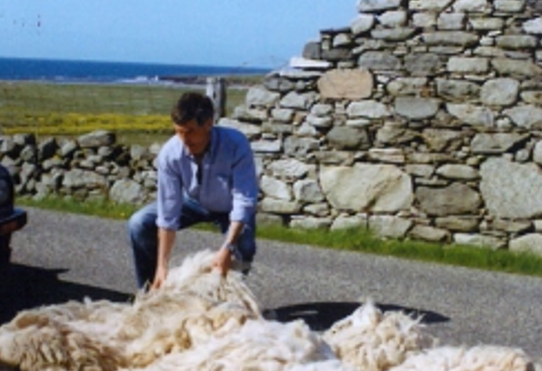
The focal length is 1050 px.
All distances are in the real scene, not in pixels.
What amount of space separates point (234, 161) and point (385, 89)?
5957 mm

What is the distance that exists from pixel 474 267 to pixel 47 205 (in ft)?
22.1

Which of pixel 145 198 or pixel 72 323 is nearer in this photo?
pixel 72 323

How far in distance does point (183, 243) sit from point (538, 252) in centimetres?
403

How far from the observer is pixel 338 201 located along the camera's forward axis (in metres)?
13.1

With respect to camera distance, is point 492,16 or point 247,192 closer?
point 247,192

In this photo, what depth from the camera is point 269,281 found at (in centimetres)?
983

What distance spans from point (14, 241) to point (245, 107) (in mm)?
3614

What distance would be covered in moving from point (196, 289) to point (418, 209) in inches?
303

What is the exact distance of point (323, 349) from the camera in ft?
14.6

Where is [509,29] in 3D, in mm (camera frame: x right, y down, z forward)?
(2784, -1819, 11975)

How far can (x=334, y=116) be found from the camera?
13091mm

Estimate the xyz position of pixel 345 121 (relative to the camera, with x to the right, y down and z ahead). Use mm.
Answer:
(930, -804, 13014)

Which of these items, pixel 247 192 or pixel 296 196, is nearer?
pixel 247 192

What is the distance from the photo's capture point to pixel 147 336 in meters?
4.73

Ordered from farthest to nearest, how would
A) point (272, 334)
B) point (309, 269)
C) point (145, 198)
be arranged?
point (145, 198) → point (309, 269) → point (272, 334)

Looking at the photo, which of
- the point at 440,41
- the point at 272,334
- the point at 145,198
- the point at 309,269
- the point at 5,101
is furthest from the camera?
the point at 5,101

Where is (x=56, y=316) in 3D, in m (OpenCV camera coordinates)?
(-0.95, 0.59, 4.89)

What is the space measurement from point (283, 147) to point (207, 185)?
6.23m

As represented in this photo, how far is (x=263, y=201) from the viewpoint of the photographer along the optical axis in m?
13.6

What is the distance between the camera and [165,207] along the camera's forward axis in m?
7.08

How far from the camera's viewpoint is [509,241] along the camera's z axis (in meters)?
12.0

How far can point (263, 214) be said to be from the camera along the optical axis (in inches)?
536
